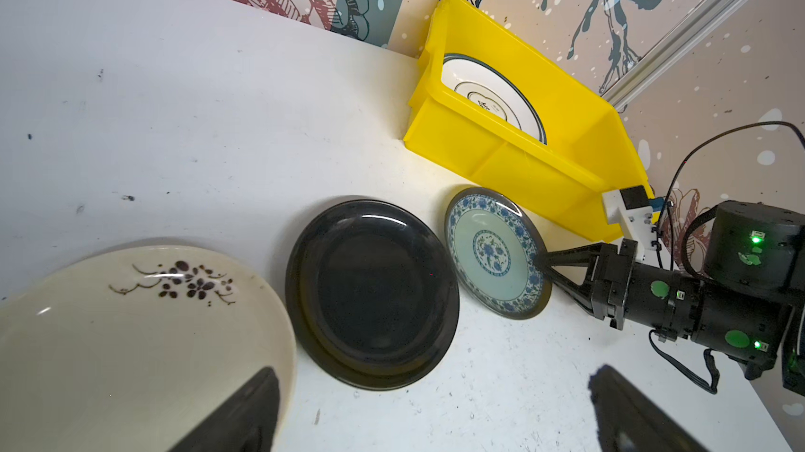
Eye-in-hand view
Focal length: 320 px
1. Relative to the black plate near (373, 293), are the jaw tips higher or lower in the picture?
The jaw tips are lower in the picture.
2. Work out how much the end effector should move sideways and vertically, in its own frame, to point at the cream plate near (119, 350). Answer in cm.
The in-plane displacement from the gripper axis to the cream plate near (119, 350) amounts to 17.8 centimeters to the left and 6.6 centimeters down.
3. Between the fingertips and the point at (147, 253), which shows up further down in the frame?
In the frame, the fingertips appear further down.
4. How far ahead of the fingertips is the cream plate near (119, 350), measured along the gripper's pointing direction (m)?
For the fingertips to be even with the cream plate near (119, 350), the arm must advance 0.067 meters.
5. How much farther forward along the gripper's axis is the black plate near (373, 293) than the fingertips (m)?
Along the gripper's pointing direction, the black plate near (373, 293) lies ahead of the fingertips by 0.150 meters.
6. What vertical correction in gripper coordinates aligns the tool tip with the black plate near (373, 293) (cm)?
In the end effector's frame, the vertical correction needed to align with the black plate near (373, 293) is 10.2 centimeters down.
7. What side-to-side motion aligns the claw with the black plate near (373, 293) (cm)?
The lateral offset of the black plate near (373, 293) from the gripper fingertips is 4.9 centimeters to the left.
